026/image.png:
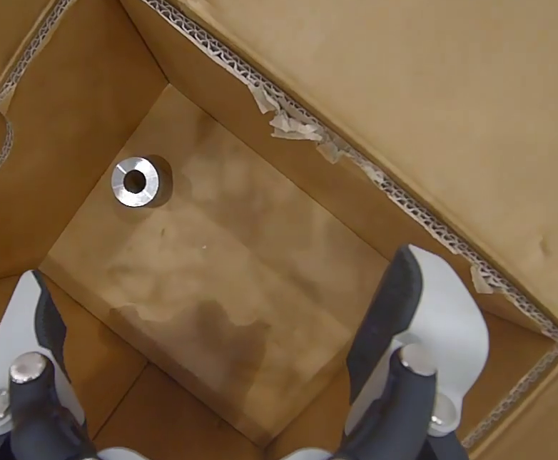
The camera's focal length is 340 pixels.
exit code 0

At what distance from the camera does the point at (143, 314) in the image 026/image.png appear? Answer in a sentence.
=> Its depth is about 318 millimeters.
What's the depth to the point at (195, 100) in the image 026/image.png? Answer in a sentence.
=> The camera is 297 millimeters from the point at (195, 100) in the image 026/image.png.
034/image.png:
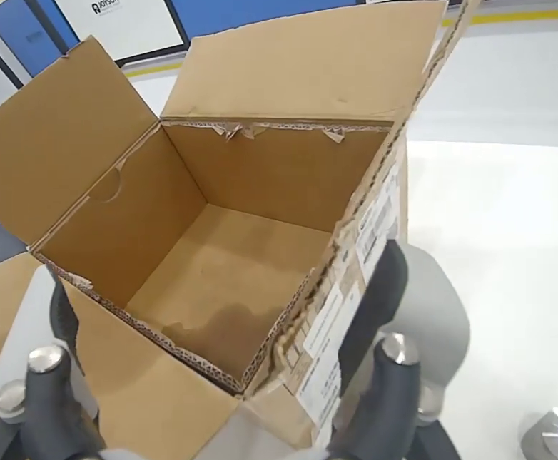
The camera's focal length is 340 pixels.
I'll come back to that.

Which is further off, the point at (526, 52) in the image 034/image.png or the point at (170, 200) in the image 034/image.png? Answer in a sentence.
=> My answer is the point at (526, 52) in the image 034/image.png.
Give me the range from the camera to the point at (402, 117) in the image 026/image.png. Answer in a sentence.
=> The point at (402, 117) in the image 026/image.png sits about 159 millimeters away.
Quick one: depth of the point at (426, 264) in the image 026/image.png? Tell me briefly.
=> About 102 millimeters from the camera.
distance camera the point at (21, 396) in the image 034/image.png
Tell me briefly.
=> About 70 millimeters.
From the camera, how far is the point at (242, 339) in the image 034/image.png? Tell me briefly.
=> Depth: 384 millimeters.
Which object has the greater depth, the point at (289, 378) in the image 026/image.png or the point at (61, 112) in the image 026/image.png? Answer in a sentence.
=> That would be the point at (289, 378) in the image 026/image.png.
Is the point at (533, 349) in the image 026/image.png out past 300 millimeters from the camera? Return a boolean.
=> false
